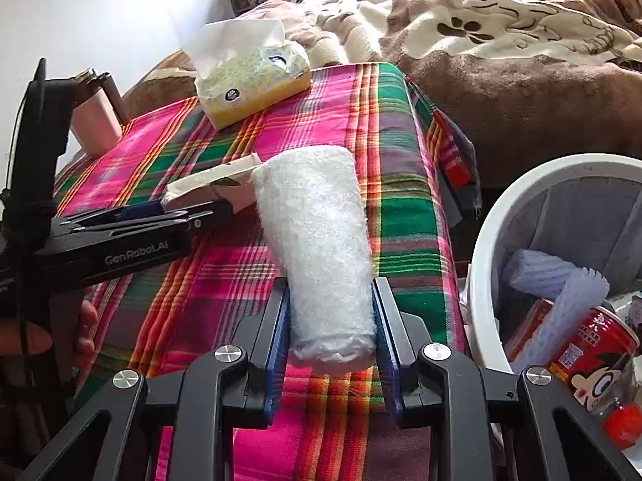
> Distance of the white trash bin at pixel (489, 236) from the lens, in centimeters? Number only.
18.8
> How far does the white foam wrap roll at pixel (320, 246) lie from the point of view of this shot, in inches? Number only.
4.5
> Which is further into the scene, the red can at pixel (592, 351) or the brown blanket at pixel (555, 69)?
brown blanket
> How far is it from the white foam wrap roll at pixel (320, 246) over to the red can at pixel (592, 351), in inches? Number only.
6.8
